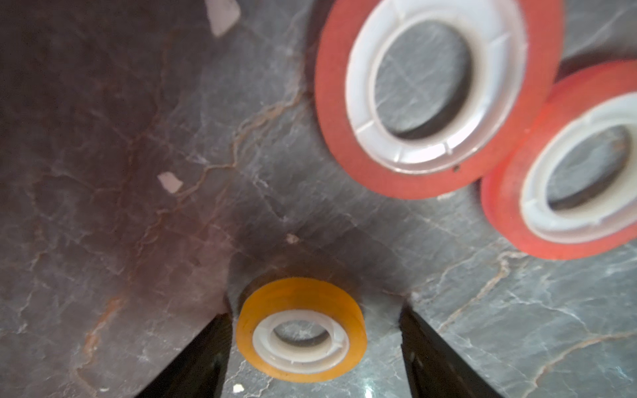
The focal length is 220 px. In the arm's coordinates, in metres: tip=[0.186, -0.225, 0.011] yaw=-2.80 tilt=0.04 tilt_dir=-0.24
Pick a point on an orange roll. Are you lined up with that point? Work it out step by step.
Orange roll: at (299, 302)
Going straight down, the gripper lands at: (316, 318)
Gap right in the picture ≈ -0.006 m
Gap up in the picture ≈ 0.018 m
Picture right, in the arm's axes = (cos(yaw), sin(yaw)) = (cos(-2.80), sin(-2.80)) = (-0.942, -0.335)
Picture up, in the arm's axes = (-sin(yaw), cos(yaw)) = (0.335, -0.942)
Move = gap right * picture right + gap up * picture up = -0.006 * (-0.942, -0.335) + 0.018 * (0.335, -0.942) = (0.012, -0.015) m
Goal = tip + move = (0.186, -0.225) + (0.012, -0.015) = (0.198, -0.240) m
Distance to move = sqrt(0.012^2 + (-0.015)^2) = 0.019 m
Lined up (within 0.02 m)? 0.019 < 0.02, so yes
